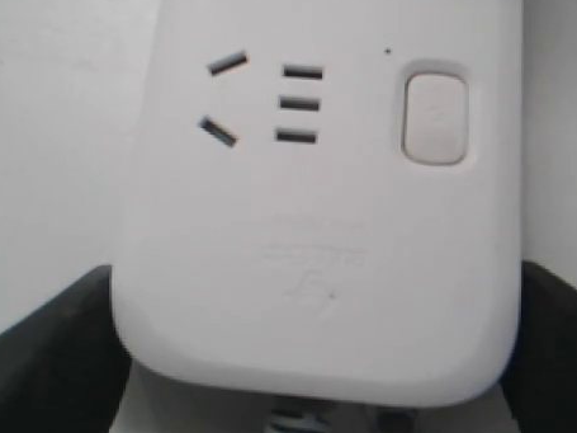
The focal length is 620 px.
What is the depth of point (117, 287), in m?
0.110
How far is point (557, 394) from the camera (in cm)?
9.9
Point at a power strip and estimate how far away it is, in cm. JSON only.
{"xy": [325, 208], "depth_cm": 11.2}
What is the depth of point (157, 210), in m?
0.113
